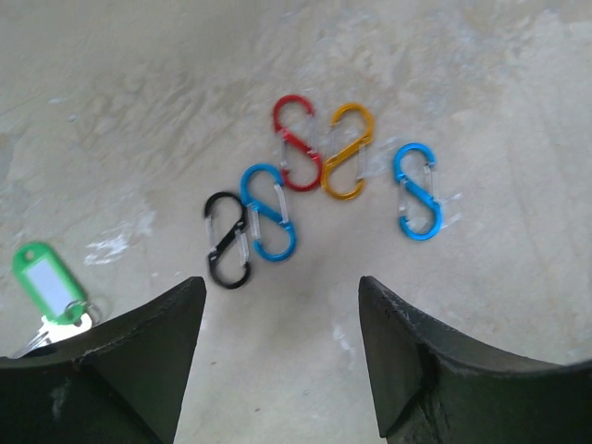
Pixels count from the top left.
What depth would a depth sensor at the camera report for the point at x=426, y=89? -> I'd estimate 19.6 centimetres.
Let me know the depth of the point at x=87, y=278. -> The camera is 19.1 centimetres from the point at x=87, y=278.
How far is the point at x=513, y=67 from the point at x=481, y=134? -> Roughly 4.2 centimetres in a straight line.
